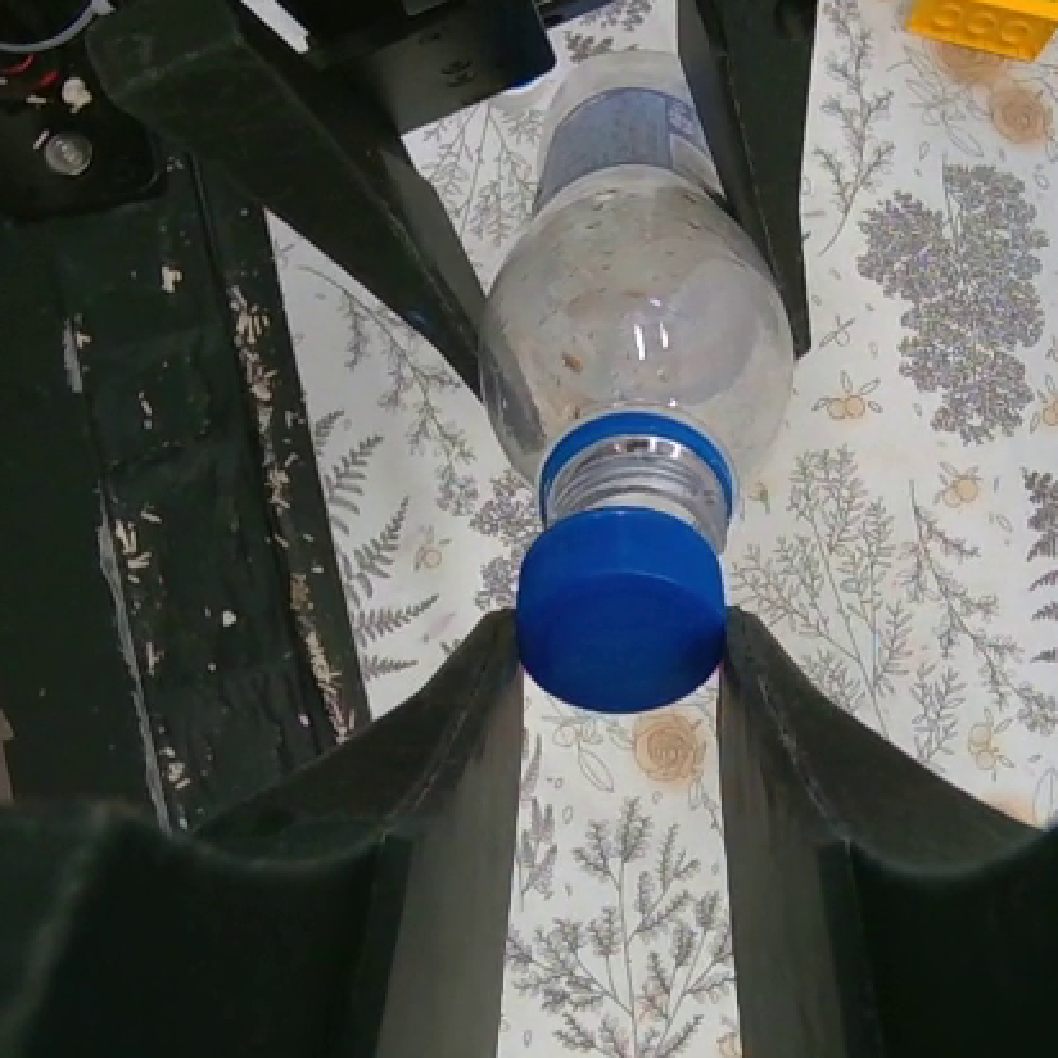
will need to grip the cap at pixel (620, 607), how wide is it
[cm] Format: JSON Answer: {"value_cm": 2.8}
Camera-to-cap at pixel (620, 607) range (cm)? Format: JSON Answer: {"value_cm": 13.4}
